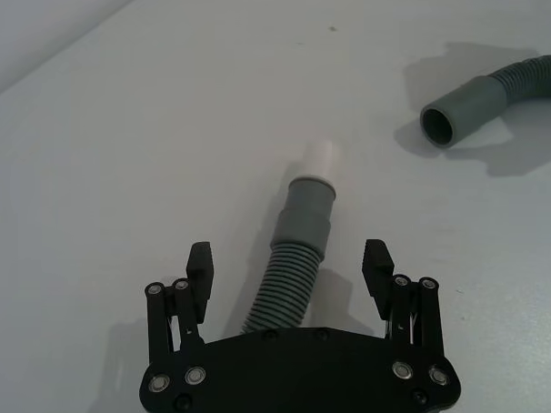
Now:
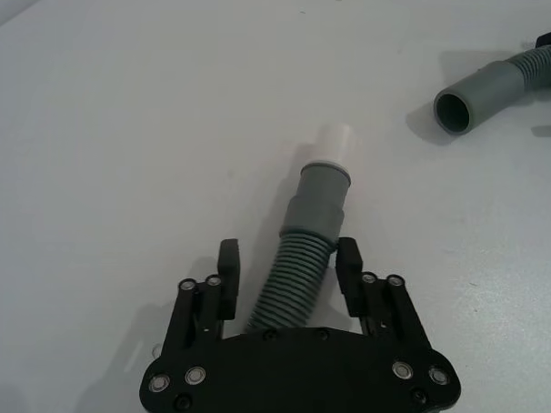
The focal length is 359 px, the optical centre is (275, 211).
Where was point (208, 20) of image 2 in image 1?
[210, 55]
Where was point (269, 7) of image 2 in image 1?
[266, 40]
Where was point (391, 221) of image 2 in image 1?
[377, 231]
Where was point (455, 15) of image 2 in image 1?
[447, 34]
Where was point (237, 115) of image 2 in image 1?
[234, 139]
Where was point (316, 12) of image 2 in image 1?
[310, 41]
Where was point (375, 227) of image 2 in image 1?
[361, 238]
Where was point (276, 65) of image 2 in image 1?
[271, 91]
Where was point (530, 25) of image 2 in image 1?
[527, 38]
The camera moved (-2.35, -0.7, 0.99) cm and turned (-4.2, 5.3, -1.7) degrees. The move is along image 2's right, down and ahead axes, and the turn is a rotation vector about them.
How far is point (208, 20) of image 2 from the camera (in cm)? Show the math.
Match in image 1: (210, 55)
Lens distortion: small
With the camera's turn undone = (210, 55) rotated by (4.2, -5.3, 1.7) degrees = (177, 16)
Parallax in x = 177 - 208 = -31 px
Pixels from centre = 177 - 275 = -98 px
Depth = (focal length · move right - pixels from centre · move ahead) / parallax = (359 · (-2.35) - (-98) · 0.99) / (-31) = (-843.65 - (-97.02)) / (-31) = -746.63 / (-31) = 24.1 cm
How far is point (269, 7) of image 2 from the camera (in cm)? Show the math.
Match in image 1: (266, 40)
Lens distortion: small
With the camera's turn undone = (266, 40) rotated by (4.2, -5.3, 1.7) degrees = (237, 5)
Parallax in x = 237 - 269 = -32 px
Pixels from centre = 237 - 275 = -38 px
Depth = (focal length · move right - pixels from centre · move ahead) / parallax = (359 · (-2.35) - (-38) · 0.99) / (-32) = (-843.65 - (-37.62)) / (-32) = -806.03 / (-32) = 25.2 cm
